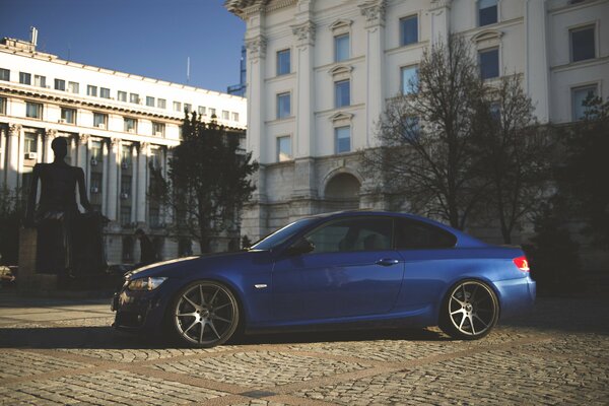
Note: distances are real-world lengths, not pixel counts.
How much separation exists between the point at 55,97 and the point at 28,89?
263 cm

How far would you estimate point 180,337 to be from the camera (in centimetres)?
588

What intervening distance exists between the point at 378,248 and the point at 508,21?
3427 centimetres

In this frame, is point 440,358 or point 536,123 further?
point 536,123

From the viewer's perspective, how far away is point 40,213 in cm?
1435

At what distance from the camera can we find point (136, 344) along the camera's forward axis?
20.6 ft

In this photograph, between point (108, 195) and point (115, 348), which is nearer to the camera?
point (115, 348)

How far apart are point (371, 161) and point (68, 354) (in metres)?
22.4

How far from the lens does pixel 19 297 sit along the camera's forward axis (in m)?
14.5

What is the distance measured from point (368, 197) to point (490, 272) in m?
33.5

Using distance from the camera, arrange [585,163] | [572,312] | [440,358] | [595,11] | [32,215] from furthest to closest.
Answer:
[595,11]
[585,163]
[32,215]
[572,312]
[440,358]

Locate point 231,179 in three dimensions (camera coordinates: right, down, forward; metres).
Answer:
(-3.58, -1.18, 29.47)

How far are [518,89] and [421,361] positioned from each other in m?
24.3

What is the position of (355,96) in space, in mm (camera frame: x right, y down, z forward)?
(3673, -7601, 42812)

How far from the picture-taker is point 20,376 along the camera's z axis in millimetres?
4586

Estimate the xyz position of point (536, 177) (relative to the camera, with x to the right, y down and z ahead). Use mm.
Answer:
(9323, -1040, 24016)

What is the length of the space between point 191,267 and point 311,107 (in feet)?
129

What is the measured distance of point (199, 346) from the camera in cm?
592

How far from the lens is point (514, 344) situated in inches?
254

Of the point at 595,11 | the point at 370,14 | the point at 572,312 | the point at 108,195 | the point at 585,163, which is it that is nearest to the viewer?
the point at 572,312

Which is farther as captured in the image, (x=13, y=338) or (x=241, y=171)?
(x=241, y=171)

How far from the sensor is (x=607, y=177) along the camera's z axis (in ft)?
62.5

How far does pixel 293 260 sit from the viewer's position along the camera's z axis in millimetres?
6180
